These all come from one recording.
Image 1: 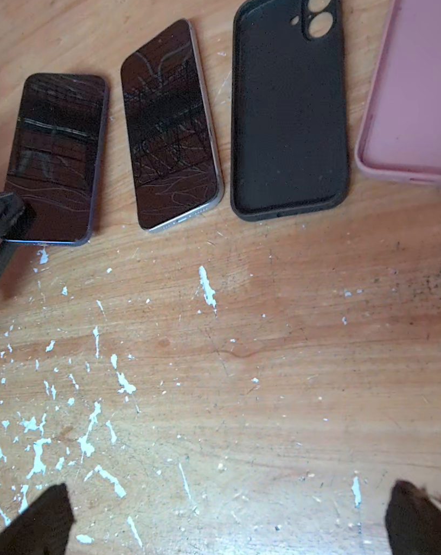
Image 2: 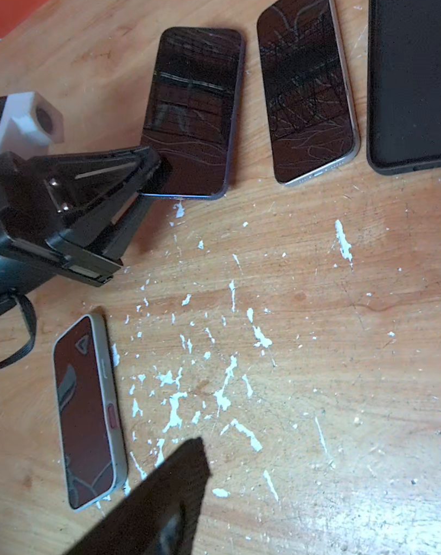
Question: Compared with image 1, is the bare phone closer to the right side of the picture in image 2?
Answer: yes

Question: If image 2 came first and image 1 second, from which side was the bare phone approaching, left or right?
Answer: right

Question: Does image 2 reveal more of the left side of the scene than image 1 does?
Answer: yes

